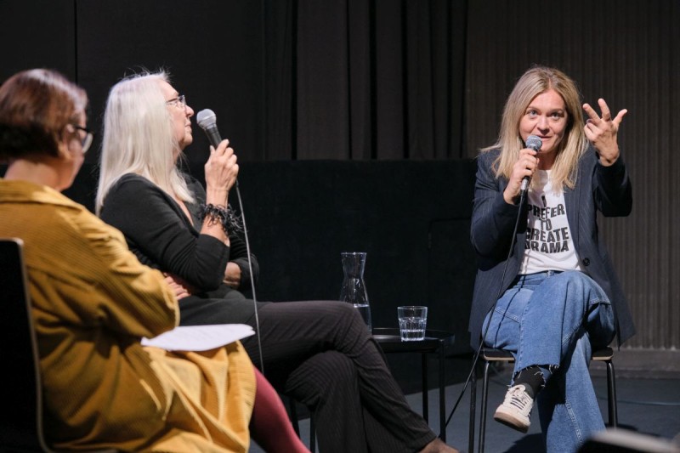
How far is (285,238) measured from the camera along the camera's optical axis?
797cm

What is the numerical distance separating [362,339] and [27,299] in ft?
6.13

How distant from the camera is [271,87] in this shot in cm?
896

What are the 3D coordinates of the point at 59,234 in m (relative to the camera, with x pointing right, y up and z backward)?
(-0.49, -0.01, -3.17)

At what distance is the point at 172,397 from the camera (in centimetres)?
355

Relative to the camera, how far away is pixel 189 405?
370cm

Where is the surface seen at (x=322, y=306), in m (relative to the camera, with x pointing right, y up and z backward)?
(-0.05, -0.21, -4.83)

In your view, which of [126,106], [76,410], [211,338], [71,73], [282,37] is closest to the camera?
[76,410]

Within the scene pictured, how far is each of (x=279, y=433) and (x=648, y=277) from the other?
19.2 feet

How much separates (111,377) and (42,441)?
231 millimetres

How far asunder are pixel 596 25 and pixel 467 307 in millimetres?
1746

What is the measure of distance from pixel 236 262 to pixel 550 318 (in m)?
0.94

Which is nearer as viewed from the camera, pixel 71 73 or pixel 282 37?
pixel 71 73

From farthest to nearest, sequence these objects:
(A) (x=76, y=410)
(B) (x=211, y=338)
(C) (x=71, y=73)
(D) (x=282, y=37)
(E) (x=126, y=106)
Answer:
(D) (x=282, y=37), (C) (x=71, y=73), (E) (x=126, y=106), (B) (x=211, y=338), (A) (x=76, y=410)

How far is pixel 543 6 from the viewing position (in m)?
9.91

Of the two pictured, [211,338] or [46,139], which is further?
[211,338]

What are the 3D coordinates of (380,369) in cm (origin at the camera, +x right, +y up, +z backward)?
(11, -38, -478)

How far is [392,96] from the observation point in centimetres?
921

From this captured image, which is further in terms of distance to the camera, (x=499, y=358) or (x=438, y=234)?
(x=438, y=234)

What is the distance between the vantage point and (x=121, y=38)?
7.63 meters

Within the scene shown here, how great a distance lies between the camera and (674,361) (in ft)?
32.2

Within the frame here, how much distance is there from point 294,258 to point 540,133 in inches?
87.5

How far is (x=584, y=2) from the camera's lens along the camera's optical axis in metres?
9.82
